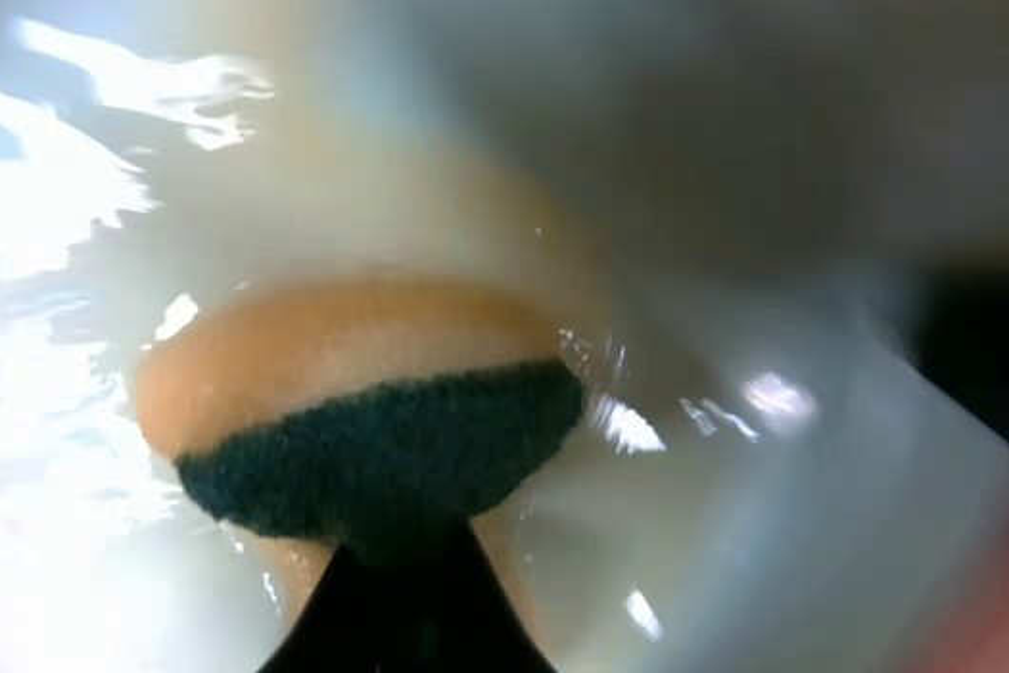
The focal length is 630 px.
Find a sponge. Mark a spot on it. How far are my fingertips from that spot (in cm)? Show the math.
Where the fingertips would meet: at (407, 550), depth ~ 9.5 cm
Sponge: at (373, 443), depth ~ 8.9 cm
Ahead = object depth - fingertip depth = 8.9 - 9.5 = -0.6 cm
Right of the fingertips ~ -0.5 cm
Down from the fingertips ~ -1.7 cm
Total distance = sqrt(ahead**2 + right**2 + down**2) = sqrt((-0.6)**2 + (-0.5)**2 + (-1.7)**2) = 1.9 cm
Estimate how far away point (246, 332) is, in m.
0.09
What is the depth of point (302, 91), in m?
0.08
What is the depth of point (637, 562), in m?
0.11
